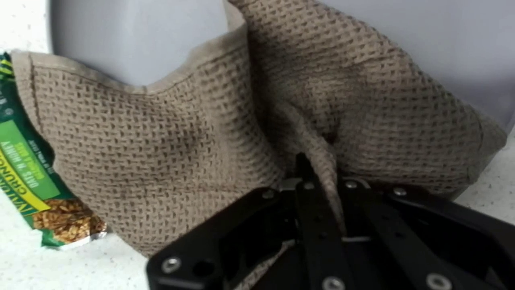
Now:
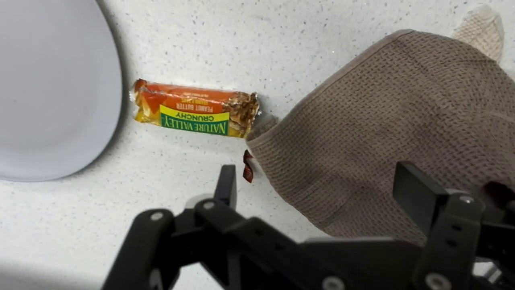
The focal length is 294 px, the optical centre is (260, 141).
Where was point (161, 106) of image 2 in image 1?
out of view
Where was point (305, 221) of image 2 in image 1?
out of view
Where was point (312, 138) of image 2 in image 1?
out of view
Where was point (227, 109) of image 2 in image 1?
out of view
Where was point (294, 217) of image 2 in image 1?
out of view
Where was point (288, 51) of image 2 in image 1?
out of view
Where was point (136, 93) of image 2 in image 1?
out of view
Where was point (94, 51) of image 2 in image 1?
out of view
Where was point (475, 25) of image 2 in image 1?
out of view
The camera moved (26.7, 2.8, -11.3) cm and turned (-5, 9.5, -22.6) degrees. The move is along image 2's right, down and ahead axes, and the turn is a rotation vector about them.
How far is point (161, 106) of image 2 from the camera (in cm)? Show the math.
In image 1: out of view, so can't triangulate
Depth ≈ 27.8 cm
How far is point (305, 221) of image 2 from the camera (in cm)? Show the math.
In image 1: out of view, so can't triangulate
Depth ≈ 36.2 cm
